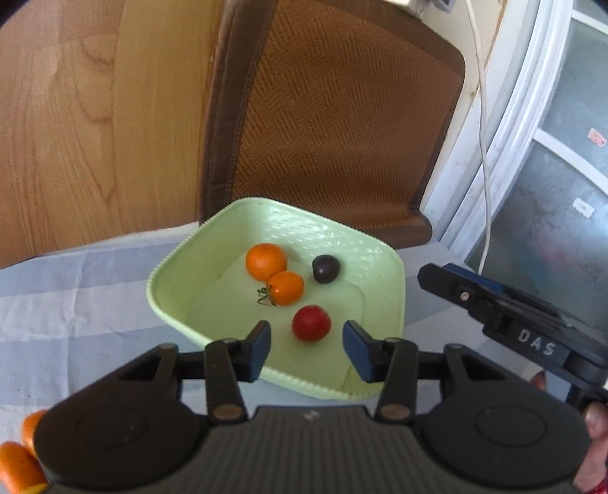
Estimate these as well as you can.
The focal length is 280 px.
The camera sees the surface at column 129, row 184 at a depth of 0.235 m.
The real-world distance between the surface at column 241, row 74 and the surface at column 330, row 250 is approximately 0.191 m.
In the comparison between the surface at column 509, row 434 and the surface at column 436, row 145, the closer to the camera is the surface at column 509, row 434.
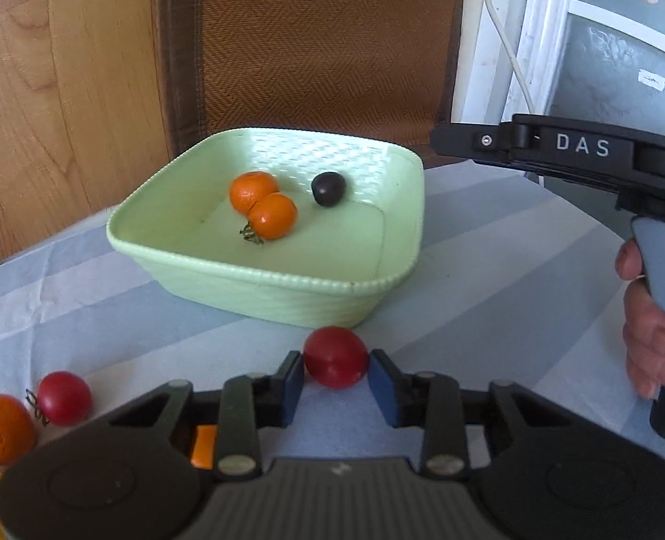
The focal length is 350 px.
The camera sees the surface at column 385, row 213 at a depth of 0.270 m.
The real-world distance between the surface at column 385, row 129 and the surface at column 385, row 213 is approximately 0.191 m.
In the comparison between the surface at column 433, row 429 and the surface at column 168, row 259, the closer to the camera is the surface at column 433, row 429.
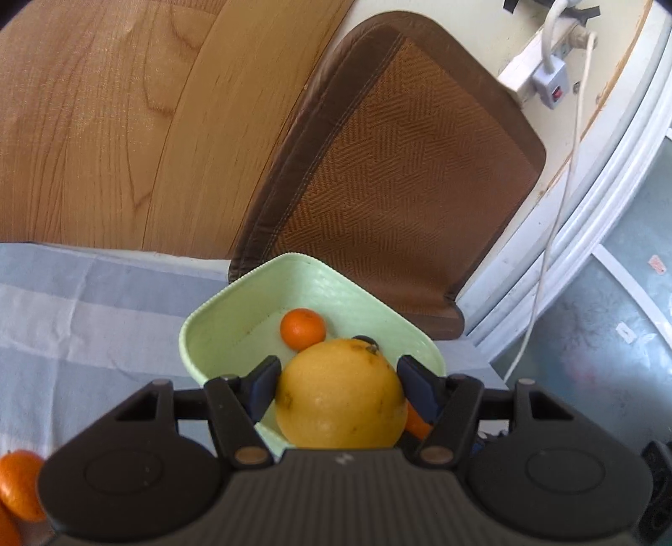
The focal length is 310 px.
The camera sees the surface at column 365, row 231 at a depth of 0.327 m.
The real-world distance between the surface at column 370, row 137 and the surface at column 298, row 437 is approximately 0.234 m.
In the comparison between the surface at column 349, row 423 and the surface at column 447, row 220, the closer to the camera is the surface at column 349, row 423.
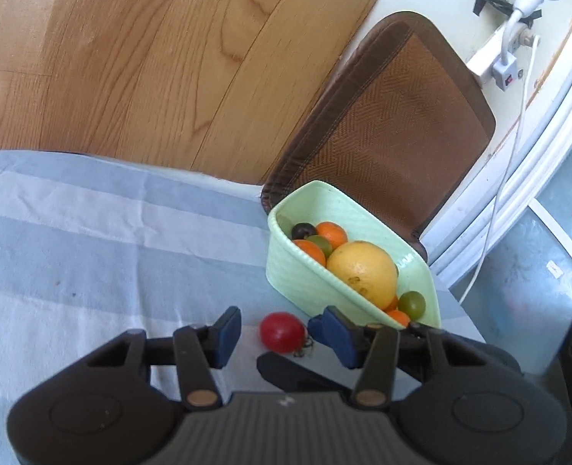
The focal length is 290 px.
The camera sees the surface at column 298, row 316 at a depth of 0.214 m.
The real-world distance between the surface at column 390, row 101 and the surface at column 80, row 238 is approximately 0.339 m.
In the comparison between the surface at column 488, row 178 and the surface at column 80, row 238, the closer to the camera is the surface at column 80, row 238.
